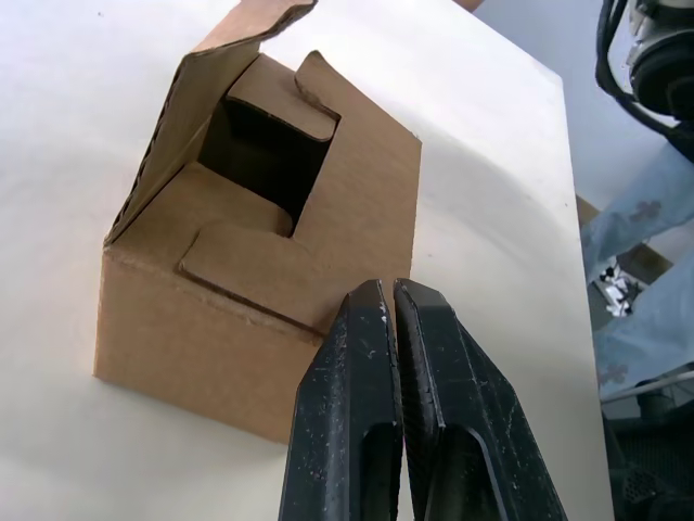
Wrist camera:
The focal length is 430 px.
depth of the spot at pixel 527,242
285 millimeters
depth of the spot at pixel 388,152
147 millimeters
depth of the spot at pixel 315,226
109 millimeters
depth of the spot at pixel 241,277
95 millimeters
